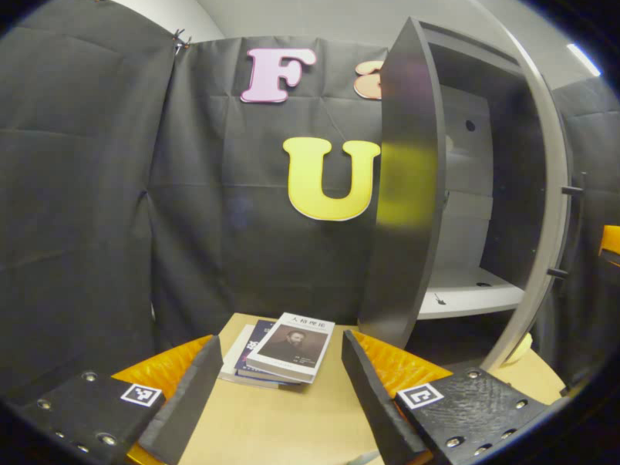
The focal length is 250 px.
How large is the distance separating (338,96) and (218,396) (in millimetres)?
1184

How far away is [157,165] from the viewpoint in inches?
30.30

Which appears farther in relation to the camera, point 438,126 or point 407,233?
point 407,233

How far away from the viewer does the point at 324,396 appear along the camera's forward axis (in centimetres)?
51.8

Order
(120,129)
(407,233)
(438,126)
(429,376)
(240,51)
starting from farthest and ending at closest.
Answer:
(240,51), (120,129), (407,233), (438,126), (429,376)

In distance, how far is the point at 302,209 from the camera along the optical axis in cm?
84.2

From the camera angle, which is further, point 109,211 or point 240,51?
point 240,51

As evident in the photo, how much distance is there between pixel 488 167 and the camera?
61.8 cm

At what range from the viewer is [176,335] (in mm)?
884

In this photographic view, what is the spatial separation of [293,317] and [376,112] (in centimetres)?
88.9

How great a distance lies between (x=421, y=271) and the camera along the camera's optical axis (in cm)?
37.2

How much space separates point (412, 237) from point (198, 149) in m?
0.781

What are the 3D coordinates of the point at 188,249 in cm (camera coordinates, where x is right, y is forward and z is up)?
(-45.1, 83.9, -7.6)

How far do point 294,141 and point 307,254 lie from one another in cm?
45.9

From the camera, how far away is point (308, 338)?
623mm

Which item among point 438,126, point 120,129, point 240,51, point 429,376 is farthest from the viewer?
point 240,51

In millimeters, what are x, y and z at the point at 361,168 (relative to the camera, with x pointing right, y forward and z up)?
(184, 827, 252)

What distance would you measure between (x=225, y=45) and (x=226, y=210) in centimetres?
86.2

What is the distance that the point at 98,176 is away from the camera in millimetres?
516

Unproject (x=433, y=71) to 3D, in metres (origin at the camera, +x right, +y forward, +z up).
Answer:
(0.220, 0.288, 0.299)

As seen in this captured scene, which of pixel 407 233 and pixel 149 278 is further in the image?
pixel 149 278

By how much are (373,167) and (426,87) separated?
50.9 cm

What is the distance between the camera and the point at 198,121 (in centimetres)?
78.6
